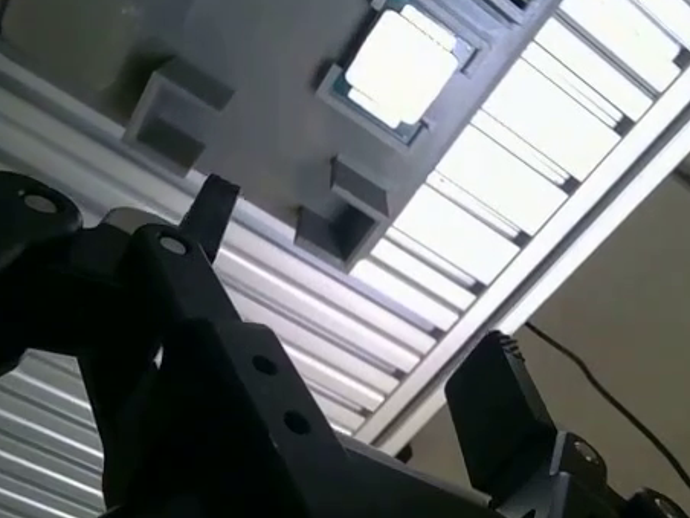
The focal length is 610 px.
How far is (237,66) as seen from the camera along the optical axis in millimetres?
300

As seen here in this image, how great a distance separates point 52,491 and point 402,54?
1.323 feet

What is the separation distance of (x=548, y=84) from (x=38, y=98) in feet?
0.855

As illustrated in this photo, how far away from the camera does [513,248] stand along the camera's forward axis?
13.95 inches

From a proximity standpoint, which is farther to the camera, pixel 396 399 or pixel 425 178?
pixel 396 399

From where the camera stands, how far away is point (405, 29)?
279 mm

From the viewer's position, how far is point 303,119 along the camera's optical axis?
1.023ft

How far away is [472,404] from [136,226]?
8.5 centimetres

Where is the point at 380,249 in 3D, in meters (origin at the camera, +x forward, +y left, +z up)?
(0.354, -0.021, 0.005)

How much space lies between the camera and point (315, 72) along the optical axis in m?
0.301

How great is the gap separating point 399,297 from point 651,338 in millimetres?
718

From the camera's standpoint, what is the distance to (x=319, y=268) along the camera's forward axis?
360 mm

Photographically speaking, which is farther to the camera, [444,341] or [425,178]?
[444,341]

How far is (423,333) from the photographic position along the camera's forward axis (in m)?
0.382

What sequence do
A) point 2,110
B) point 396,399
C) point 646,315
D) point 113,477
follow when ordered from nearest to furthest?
point 113,477
point 2,110
point 396,399
point 646,315

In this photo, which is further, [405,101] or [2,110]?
[2,110]

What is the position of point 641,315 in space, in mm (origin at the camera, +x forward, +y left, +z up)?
(906, -448, -86)

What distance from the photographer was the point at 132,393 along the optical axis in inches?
3.70

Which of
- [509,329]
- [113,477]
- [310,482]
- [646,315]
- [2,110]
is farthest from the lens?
[646,315]

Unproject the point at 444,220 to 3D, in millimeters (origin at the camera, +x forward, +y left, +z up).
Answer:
(346, -57, 21)

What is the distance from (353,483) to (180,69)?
10.23 inches

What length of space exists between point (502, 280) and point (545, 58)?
0.126 m

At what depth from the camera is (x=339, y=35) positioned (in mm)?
294
